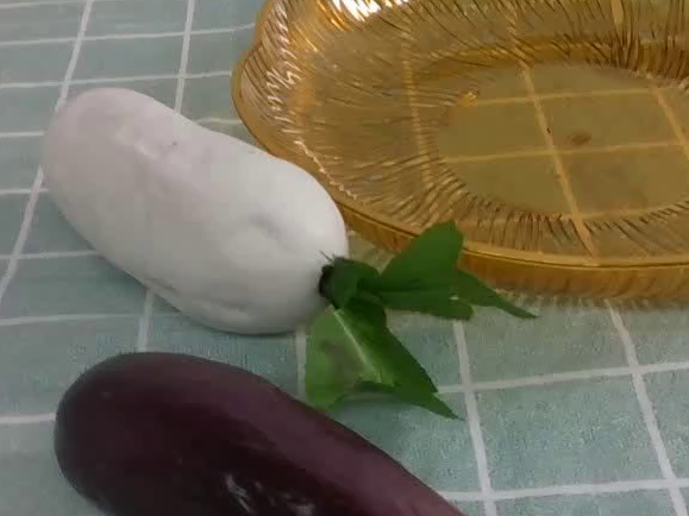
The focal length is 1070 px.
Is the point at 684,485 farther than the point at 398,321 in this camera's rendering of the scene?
No

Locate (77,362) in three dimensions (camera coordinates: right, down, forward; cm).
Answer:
(-8.0, 3.1, 32.2)

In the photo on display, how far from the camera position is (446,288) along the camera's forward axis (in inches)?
11.73

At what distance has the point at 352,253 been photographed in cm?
34.3

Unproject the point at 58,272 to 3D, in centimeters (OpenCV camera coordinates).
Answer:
(-9.4, 0.5, 35.7)

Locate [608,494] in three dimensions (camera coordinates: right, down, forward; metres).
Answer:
(0.068, 0.061, 0.271)

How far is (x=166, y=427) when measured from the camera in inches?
9.55

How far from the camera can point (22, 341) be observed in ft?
1.086

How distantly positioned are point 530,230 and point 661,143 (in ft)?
0.245

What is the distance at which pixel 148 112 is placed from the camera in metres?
0.326

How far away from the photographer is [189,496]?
0.770 feet

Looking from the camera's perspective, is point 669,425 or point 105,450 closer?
point 105,450

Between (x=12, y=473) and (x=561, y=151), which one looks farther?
(x=561, y=151)

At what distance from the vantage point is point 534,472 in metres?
0.278

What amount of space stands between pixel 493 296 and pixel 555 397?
37 millimetres

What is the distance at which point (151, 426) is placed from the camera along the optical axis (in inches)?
9.61

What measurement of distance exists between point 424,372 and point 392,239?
0.040m

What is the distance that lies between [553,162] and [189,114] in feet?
0.477

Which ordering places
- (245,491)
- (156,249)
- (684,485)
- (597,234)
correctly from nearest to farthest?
(245,491) < (684,485) < (156,249) < (597,234)

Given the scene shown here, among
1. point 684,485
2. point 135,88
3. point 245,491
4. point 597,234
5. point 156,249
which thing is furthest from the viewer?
point 135,88

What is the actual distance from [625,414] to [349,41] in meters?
0.205

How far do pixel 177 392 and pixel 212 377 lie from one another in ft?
0.035

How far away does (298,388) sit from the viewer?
0.307 metres
